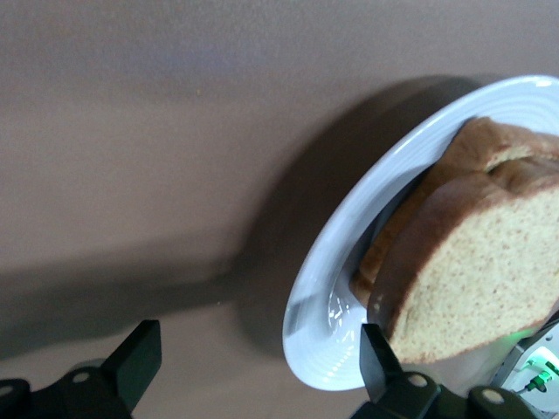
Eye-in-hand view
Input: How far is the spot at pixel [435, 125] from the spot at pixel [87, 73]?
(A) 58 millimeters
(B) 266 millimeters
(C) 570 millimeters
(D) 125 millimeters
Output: (D)
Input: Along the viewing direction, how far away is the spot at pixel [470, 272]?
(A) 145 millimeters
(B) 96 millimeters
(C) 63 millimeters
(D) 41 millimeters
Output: (A)
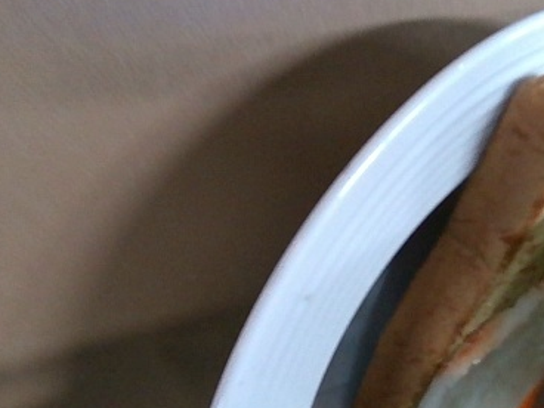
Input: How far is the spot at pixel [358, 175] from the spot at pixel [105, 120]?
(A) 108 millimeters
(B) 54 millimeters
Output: (B)
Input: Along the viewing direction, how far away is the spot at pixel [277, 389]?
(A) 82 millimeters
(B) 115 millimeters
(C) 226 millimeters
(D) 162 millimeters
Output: (B)
